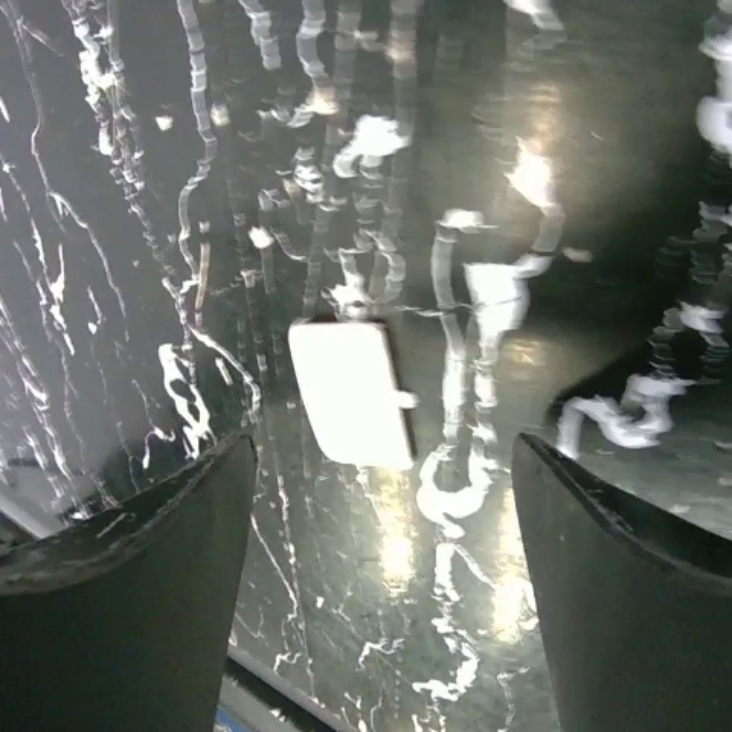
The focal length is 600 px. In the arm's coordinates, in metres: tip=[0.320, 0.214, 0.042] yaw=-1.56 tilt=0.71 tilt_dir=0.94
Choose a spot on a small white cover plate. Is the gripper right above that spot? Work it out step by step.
Small white cover plate: at (342, 359)
Going straight down, the gripper lands at: (444, 401)
Offset right in the image ≈ -0.035 m
Offset up in the image ≈ 0.004 m
Image right, in the arm's axes = (cos(yaw), sin(yaw)) = (cos(-1.56), sin(-1.56)) = (0.011, -1.000)
Image up, in the arm's axes = (-sin(yaw), cos(yaw)) = (1.000, 0.011)
Move = offset right × image right + offset up × image up = -0.035 × (0.011, -1.000) + 0.004 × (1.000, 0.011) = (0.004, 0.035) m
New position = tip + move = (0.320, 0.214) + (0.004, 0.035) = (0.324, 0.249) m
Length of the move = √(0.004² + 0.035²) = 0.035 m
Lined up (within 0.02 m)? 0.035 ≥ 0.02, so no
